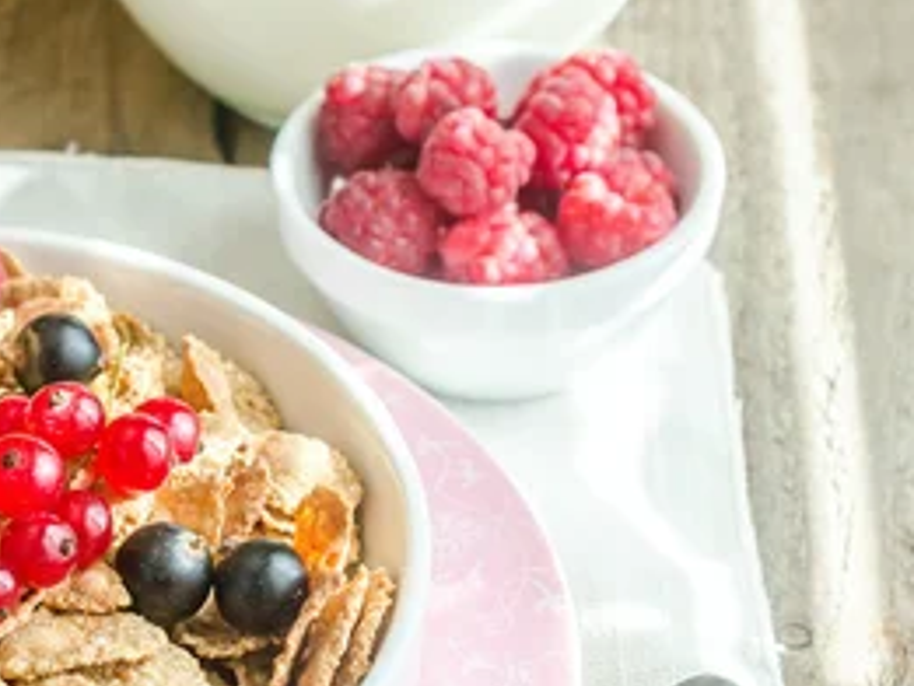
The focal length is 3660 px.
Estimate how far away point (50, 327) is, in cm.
61.4
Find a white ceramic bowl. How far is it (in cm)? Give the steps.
Pixel: (499, 316)
Opposite edges: (313, 281), (712, 239)
Size in the image = √((712 − 313)² + (281 − 239)²) = 401 px
True size ≈ 7.4 cm
Distance from the camera = focal length × true size ÷ size in the image = 3660 × 7.4 ÷ 401 = 67.5 cm
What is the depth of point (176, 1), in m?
0.742
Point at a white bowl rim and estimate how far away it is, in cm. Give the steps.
Pixel: (534, 288)
Opposite edges: (274, 180), (719, 201)
Size in the image = √((719 − 274)² + (201 − 180)²) = 445 px
True size ≈ 8.2 cm
Distance from the camera = focal length × true size ÷ size in the image = 3660 × 8.2 ÷ 445 = 67.4 cm
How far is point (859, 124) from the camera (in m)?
0.774
